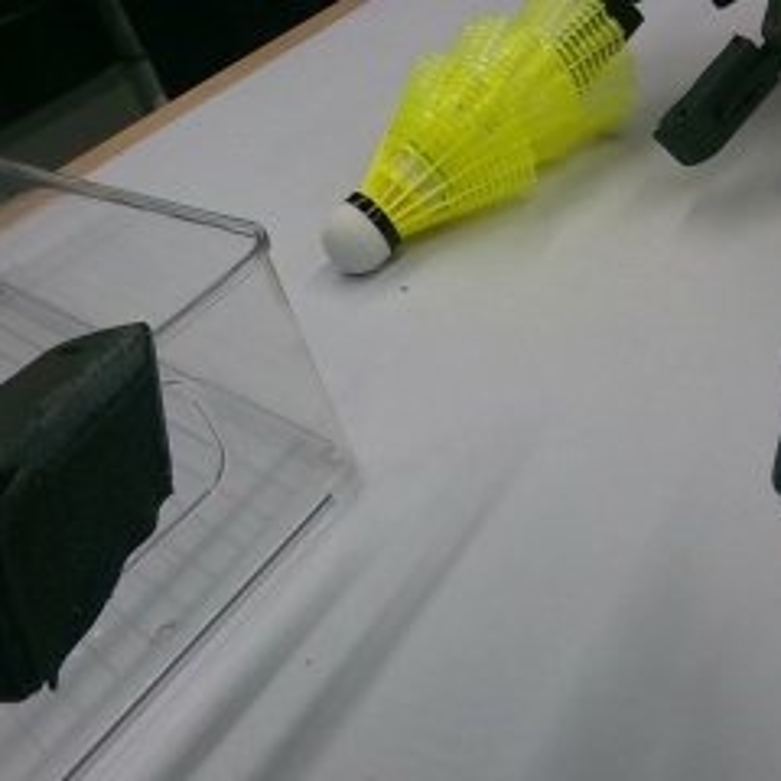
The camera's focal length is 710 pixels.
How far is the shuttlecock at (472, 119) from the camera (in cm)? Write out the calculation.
True size ~ 6.2 cm
Opposite edges: (427, 59), (524, 190)
Apparent size = sqrt((524 - 427)**2 + (190 - 59)**2) = 163 px
Distance from the camera = focal length * true size / apparent size = 710 * 6.2 / 163 = 27.0 cm
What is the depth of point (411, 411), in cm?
21.6
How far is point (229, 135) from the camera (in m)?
0.42
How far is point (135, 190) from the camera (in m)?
0.39
